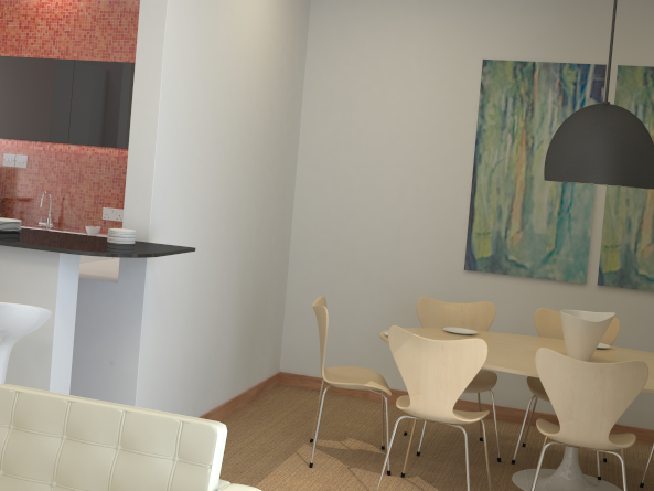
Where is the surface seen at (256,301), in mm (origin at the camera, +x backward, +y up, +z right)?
(-6791, -389, -492)

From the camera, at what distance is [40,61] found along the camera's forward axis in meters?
7.52

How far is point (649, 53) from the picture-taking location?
668 centimetres

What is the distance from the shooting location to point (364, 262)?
7.28 metres

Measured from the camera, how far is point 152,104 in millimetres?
4972

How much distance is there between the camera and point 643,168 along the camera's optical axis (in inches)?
208

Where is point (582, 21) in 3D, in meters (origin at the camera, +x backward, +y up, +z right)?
(-6.78, 1.54, 1.76)

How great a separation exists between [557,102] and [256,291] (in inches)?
97.0

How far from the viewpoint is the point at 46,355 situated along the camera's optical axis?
4.50 m

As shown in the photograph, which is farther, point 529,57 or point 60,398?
point 529,57

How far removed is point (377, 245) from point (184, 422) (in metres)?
4.55

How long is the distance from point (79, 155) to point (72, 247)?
3.63 m

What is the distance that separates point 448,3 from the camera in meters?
7.01

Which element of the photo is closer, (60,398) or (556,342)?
(60,398)

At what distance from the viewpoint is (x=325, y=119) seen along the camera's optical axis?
7294mm

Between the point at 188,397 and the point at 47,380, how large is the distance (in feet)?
4.53

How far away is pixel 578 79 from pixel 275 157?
2.15 meters

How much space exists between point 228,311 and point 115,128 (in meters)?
1.98

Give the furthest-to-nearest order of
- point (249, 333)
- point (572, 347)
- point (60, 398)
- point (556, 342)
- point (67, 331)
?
point (249, 333) > point (556, 342) > point (572, 347) > point (67, 331) > point (60, 398)

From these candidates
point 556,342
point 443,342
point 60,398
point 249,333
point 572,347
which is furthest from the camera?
point 249,333

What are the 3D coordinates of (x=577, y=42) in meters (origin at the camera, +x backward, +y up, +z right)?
(-6.79, 1.40, 1.72)

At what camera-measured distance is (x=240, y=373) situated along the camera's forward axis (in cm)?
664

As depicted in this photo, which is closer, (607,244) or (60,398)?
(60,398)
